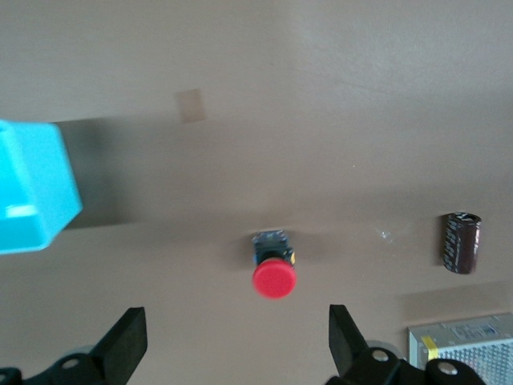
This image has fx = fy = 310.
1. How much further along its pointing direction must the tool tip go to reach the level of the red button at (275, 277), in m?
0.107 m
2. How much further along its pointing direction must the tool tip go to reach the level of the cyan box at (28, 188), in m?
0.087 m
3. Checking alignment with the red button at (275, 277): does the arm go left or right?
right
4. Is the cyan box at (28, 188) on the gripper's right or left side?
left
